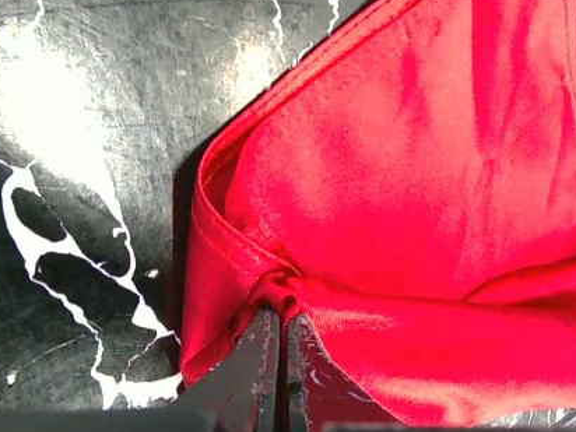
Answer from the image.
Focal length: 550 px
Straight-line distance, the spot at column 334, row 154 to the spot at column 140, row 400 in inches?
3.4 inches
How far off is the spot at column 334, row 154 from whoever took this picture in inches?
6.3 inches
camera to the spot at column 118, row 105 distance pls
Measure in inches.
4.8 inches
I wonder if the spot at column 102, row 4 is further away from the camera than the spot at column 271, row 204. True or false?
false
